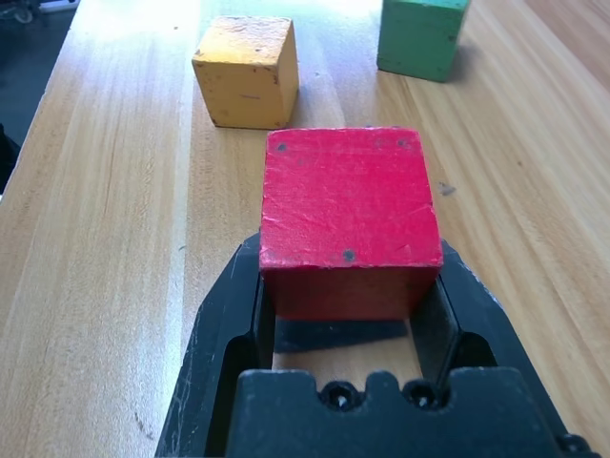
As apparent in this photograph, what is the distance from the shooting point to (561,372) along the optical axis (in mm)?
121

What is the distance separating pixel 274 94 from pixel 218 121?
0.036m

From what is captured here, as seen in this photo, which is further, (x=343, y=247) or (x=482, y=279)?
(x=482, y=279)

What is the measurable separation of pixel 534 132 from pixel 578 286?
8.5 centimetres

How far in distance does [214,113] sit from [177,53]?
79 mm

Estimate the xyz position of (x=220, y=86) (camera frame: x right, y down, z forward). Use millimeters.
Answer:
(-39, -68, 178)

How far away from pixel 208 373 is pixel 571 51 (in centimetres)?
26.6

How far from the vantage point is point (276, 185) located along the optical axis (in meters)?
0.097

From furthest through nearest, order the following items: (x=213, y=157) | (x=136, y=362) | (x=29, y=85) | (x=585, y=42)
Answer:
(x=29, y=85), (x=585, y=42), (x=213, y=157), (x=136, y=362)

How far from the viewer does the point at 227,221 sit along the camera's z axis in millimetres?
163

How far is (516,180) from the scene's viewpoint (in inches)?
6.62

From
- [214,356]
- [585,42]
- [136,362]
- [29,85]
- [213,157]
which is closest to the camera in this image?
[214,356]

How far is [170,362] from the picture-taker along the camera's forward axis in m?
0.130

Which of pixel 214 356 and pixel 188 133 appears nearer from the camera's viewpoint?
pixel 214 356

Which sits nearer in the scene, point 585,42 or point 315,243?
point 315,243

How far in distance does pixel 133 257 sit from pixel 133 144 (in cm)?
7.0

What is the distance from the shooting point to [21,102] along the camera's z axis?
1438 mm

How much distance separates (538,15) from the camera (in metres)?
0.243

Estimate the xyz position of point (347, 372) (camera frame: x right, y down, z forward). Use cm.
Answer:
(1.5, 4.8, 12.6)

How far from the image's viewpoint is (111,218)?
0.167 metres

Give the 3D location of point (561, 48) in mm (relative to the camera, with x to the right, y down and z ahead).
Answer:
(155, -108, 221)

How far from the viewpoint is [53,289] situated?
0.485 feet

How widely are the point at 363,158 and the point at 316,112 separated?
11.3cm
